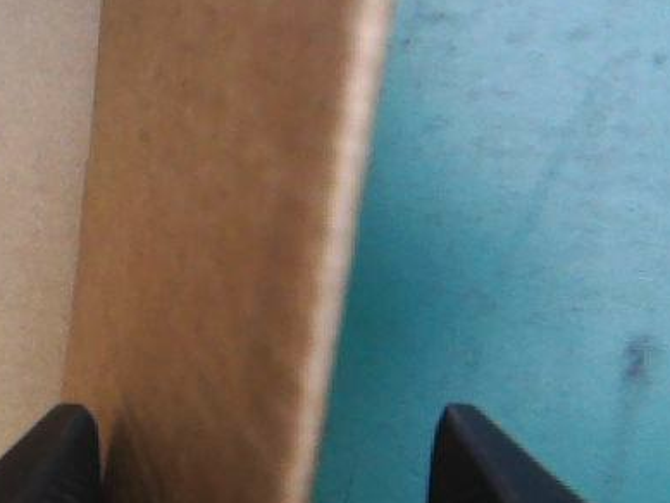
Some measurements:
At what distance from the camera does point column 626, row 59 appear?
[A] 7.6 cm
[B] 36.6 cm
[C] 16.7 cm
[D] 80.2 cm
C
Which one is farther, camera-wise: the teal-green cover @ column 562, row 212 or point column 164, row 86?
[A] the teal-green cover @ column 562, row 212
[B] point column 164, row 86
A
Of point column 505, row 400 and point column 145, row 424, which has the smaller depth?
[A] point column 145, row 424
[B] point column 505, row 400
A
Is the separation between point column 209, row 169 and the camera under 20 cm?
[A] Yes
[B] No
A
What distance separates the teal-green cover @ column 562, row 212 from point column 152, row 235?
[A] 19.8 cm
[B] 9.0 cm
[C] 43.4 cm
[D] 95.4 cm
B
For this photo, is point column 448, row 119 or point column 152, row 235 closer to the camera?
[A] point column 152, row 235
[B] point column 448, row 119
A
